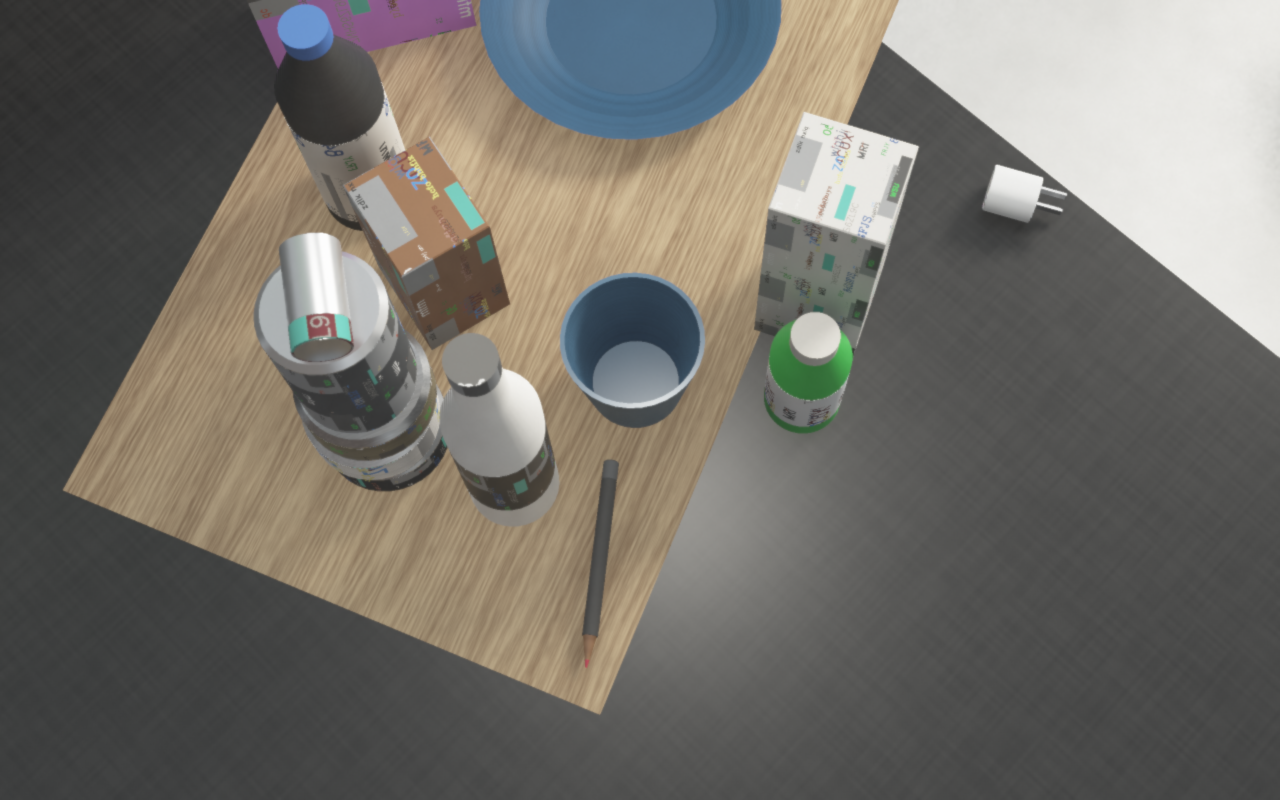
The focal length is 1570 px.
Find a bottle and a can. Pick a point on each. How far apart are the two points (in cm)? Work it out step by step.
Bottle: at (496, 434), depth ≈ 88.1 cm
Can: at (356, 376), depth ≈ 86.2 cm
Offset in the image plane ≈ 8.2 cm
Depth offset = 88.1 - 86.2 = 1.9 cm
Total distance = √(offset in the image plane² + depth offset²) = √(8.2² + 1.9²) = 8.4 cm
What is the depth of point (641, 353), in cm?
106.6
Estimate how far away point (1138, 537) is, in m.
1.02
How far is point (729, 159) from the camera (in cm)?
111.8
